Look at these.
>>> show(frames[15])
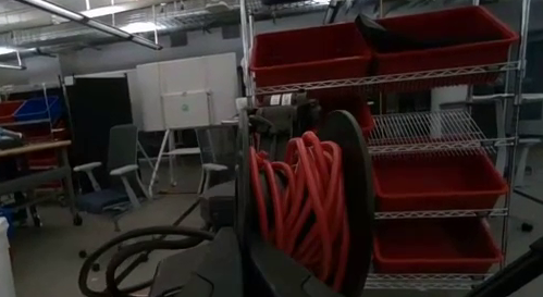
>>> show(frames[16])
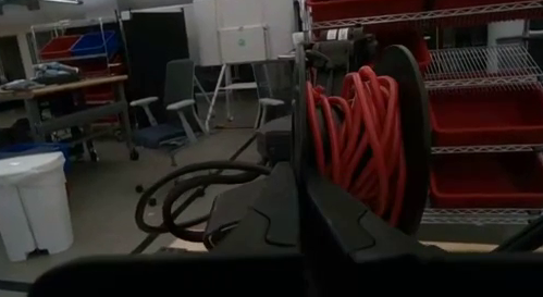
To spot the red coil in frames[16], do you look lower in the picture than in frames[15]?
no

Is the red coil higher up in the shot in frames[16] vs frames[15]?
yes

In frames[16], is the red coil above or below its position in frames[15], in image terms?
above

